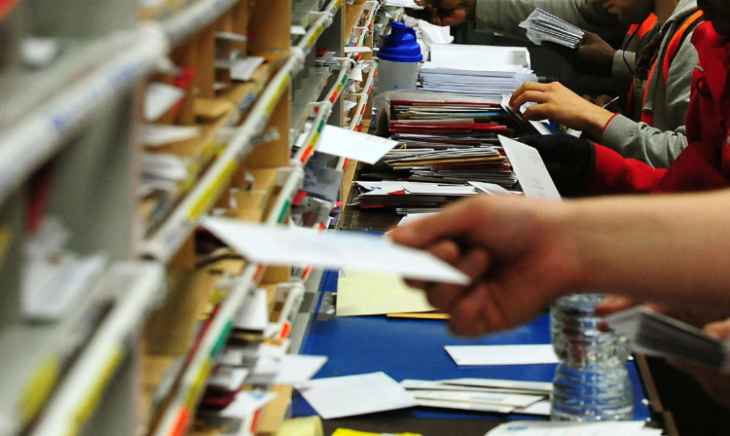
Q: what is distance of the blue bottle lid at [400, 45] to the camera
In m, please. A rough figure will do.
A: Approx. 3.00 m.
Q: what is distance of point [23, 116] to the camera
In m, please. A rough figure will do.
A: Approx. 0.90 m.
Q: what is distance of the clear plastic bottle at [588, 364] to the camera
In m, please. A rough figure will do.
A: Approx. 1.62 m.
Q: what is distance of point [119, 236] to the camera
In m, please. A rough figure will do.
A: Approx. 1.01 m.
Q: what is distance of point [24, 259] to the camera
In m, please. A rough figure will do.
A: Approx. 0.96 m.
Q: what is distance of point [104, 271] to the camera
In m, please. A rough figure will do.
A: Approx. 1.01 m.
